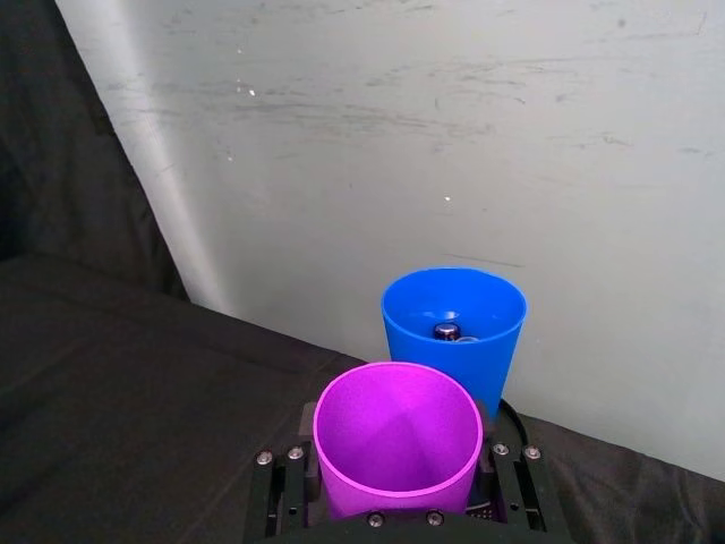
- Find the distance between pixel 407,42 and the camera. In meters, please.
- 0.533 m
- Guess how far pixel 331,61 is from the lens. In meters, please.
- 0.594 m
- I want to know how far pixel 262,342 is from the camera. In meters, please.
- 0.457 m
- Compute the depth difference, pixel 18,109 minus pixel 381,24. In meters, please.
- 0.139 m
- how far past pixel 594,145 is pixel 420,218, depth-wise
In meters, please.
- 0.161 m
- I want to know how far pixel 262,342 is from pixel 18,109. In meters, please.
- 0.574 m
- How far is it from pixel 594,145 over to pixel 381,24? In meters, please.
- 0.287 m
